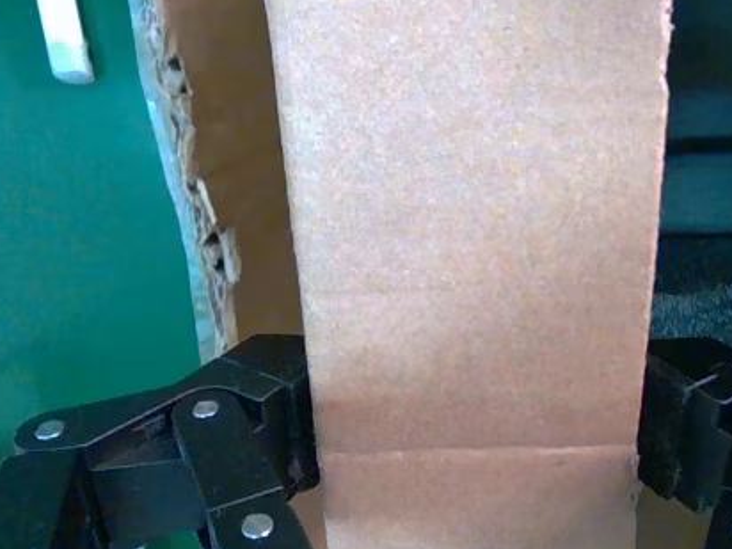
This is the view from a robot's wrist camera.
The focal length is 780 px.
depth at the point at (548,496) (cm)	13
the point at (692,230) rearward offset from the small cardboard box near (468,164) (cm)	26
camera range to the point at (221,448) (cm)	11
